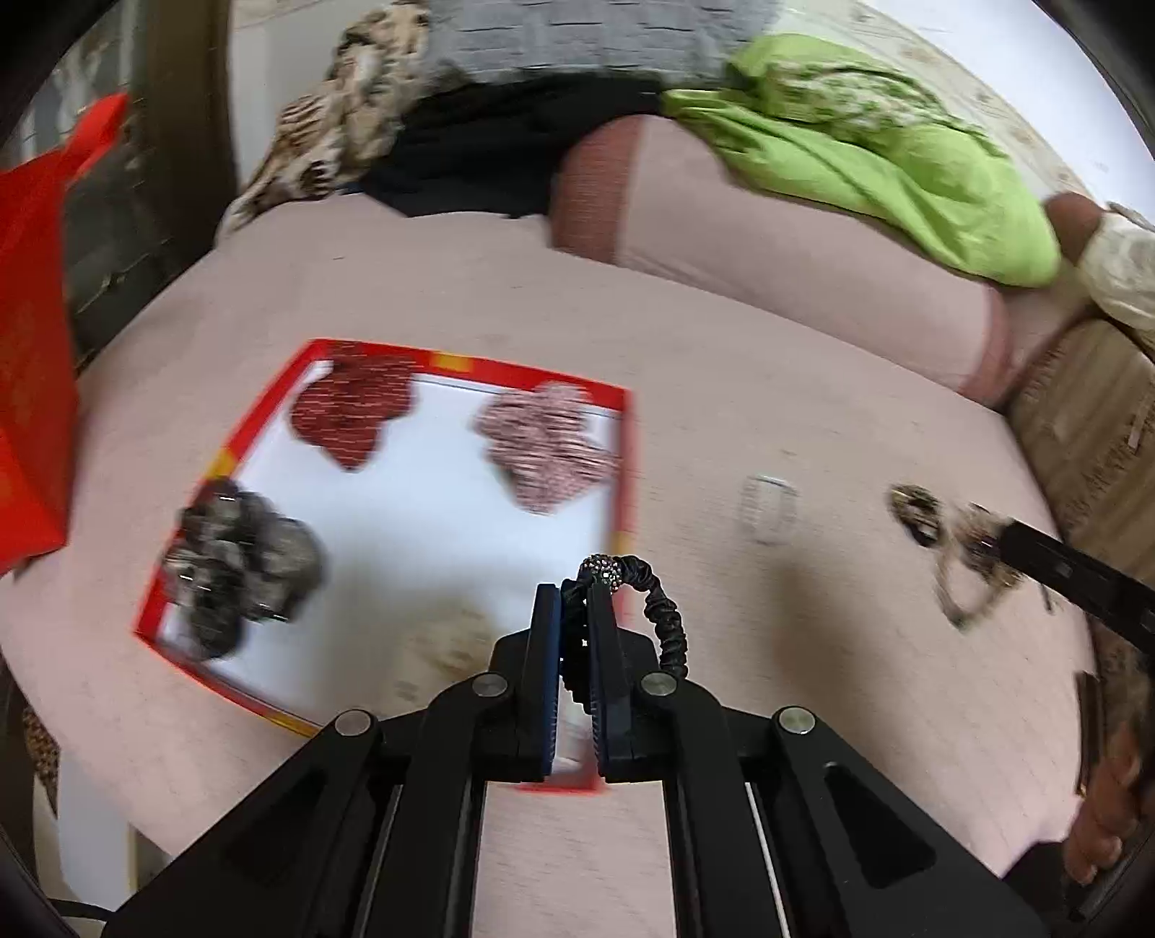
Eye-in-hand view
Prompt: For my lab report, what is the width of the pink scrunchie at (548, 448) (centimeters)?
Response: About 6.7 centimeters

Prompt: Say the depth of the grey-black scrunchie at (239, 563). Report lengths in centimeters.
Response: About 16.7 centimeters

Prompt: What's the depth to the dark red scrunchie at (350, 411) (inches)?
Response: About 9.9 inches

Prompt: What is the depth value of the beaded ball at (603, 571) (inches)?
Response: About 5.1 inches

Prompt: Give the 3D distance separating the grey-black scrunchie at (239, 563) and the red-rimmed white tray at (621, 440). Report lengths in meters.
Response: About 0.246 meters

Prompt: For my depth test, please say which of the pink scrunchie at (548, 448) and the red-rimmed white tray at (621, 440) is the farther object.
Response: The red-rimmed white tray

